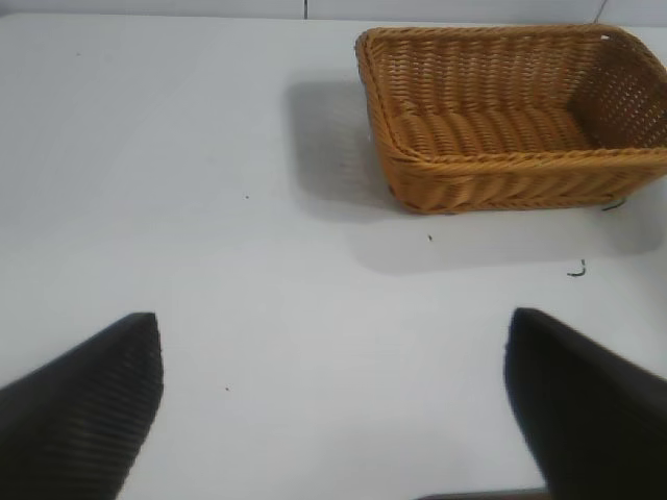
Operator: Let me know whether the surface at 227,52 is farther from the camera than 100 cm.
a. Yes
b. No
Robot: b
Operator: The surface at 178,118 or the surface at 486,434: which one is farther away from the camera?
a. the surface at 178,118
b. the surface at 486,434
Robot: a
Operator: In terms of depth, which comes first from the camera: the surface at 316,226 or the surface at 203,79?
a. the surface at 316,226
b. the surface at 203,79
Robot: a
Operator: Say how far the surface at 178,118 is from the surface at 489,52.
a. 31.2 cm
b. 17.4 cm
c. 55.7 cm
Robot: a
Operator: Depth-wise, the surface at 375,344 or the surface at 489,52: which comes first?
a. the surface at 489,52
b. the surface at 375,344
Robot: b
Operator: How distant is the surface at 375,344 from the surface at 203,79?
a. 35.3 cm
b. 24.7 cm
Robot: a
